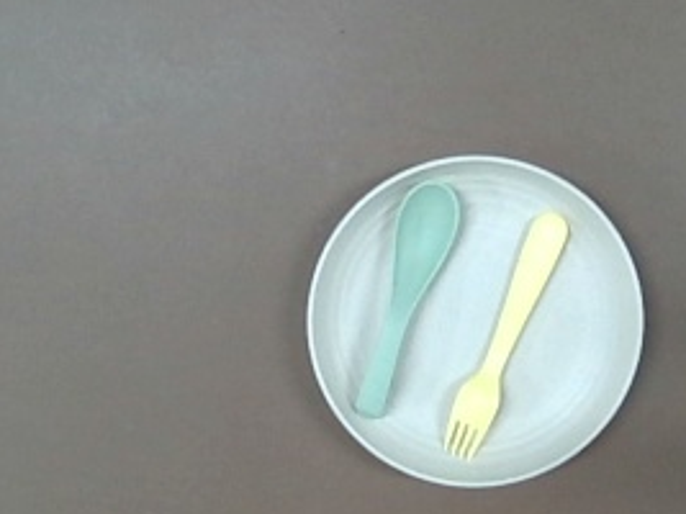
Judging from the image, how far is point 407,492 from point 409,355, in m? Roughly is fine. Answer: 0.09 meters
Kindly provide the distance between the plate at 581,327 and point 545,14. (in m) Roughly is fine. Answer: 0.19 meters
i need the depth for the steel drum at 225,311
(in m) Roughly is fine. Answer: This photo doesn't show any steel drum.
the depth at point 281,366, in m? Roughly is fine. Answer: 0.63 meters
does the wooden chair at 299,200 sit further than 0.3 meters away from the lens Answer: I don't see the wooden chair anywhere in the frame.
